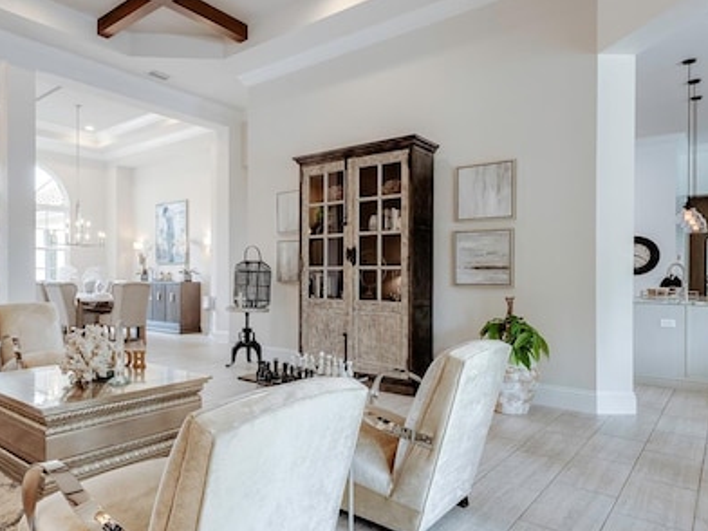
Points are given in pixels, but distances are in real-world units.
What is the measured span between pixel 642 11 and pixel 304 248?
341 cm

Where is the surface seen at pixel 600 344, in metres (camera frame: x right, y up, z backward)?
(1.97, -0.66, -4.46)

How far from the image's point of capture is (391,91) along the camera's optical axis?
18.4ft

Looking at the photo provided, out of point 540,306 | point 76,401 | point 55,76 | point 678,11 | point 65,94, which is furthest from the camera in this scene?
point 65,94

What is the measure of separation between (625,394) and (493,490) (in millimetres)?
2243

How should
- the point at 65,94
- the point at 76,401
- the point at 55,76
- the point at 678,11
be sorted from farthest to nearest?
the point at 65,94
the point at 55,76
the point at 678,11
the point at 76,401

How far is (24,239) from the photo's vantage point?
16.7ft

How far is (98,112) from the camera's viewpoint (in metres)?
8.68

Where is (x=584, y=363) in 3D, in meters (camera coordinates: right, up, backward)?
(1.87, -0.84, -4.51)

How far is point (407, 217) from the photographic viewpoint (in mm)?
4908

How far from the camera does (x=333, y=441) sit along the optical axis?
4.30 ft

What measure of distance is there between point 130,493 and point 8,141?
16.9ft

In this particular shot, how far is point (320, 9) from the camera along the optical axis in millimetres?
5272

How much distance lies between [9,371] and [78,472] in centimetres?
145

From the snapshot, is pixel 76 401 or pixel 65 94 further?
pixel 65 94

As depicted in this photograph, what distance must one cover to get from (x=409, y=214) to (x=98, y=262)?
8.83m

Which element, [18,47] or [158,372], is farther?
[18,47]

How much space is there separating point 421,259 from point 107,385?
3.19 metres

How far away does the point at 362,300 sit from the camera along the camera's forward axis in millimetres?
5177

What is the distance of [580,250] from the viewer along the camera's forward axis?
4.54m

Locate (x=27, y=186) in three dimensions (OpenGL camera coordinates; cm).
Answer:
(-366, 89, -512)

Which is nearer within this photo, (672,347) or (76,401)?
(76,401)

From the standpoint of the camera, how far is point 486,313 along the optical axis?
4950 millimetres
